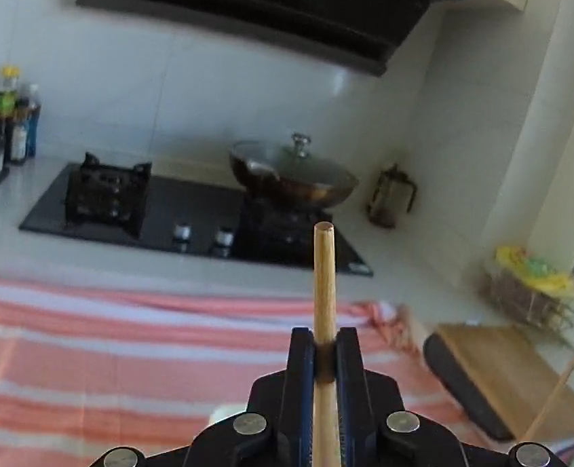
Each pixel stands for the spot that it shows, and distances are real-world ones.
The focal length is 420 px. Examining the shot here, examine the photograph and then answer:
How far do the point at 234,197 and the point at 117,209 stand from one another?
35.8cm

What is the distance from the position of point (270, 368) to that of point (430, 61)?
1.081m

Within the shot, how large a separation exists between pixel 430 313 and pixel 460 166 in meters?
0.445

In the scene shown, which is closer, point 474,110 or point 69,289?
point 69,289

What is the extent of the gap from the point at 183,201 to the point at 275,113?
400mm

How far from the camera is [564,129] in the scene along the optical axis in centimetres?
87.6

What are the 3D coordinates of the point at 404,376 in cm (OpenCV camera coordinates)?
(20.1, 25.0, 68.2)

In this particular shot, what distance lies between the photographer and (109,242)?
2.406 feet

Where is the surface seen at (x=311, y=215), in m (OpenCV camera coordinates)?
(0.058, -0.043, 0.990)

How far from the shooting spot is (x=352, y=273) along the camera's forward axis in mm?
896

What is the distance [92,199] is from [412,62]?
3.333ft

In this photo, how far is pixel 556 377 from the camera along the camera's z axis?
25.15 inches

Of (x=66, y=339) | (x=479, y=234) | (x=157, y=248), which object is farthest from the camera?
(x=479, y=234)

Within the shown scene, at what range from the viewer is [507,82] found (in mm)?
891

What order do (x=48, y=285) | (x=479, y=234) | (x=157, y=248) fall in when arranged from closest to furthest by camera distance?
(x=48, y=285)
(x=157, y=248)
(x=479, y=234)

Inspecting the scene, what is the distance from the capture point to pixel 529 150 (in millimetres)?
875

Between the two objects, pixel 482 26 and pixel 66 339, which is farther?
pixel 482 26

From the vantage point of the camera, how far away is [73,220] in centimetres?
76.0

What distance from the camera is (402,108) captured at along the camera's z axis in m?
1.272

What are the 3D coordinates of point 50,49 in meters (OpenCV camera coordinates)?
(-0.659, -0.500, 0.939)

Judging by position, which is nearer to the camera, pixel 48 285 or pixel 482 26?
pixel 48 285

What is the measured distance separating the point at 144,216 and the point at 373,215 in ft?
2.352

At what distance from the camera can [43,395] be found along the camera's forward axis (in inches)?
17.26
